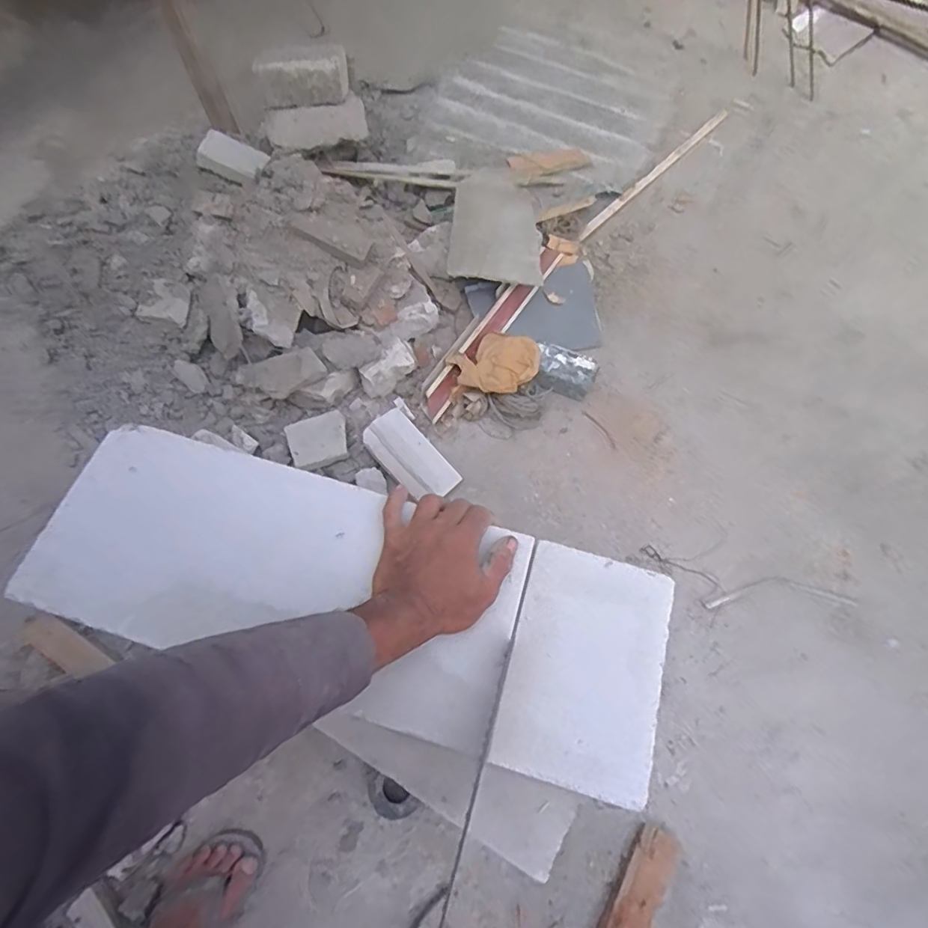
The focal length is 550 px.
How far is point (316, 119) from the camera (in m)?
1.124
